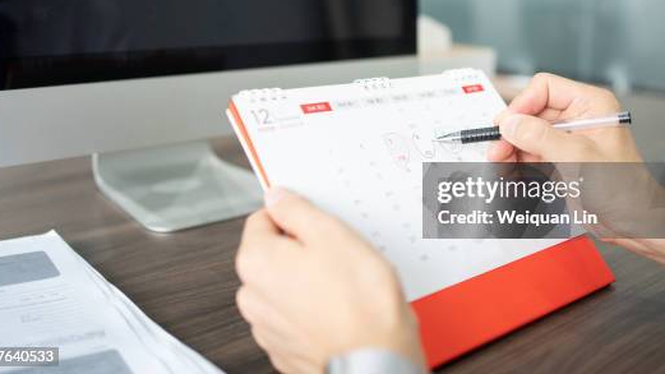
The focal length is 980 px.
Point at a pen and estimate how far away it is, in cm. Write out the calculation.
Pixel: (559, 125)
Endpoints: (437, 141), (631, 118)
Span in pixels = sqrt((631 - 437)^2 + (141 - 118)^2) = 195 px
Actual span: about 14.2 cm
Depth = focal length * actual span / span in pixels = 980 * 14.2 / 195 = 71.4 cm
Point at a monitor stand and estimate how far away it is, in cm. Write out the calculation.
Pixel: (176, 185)
Endpoints: (95, 176), (262, 195)
Span in pixels = sqrt((262 - 95)^2 + (195 - 176)^2) = 168 px
Actual span: about 16.1 cm
Depth = focal length * actual span / span in pixels = 980 * 16.1 / 168 = 93.9 cm
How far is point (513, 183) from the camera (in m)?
0.732
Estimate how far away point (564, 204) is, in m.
0.739
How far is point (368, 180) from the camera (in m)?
0.656
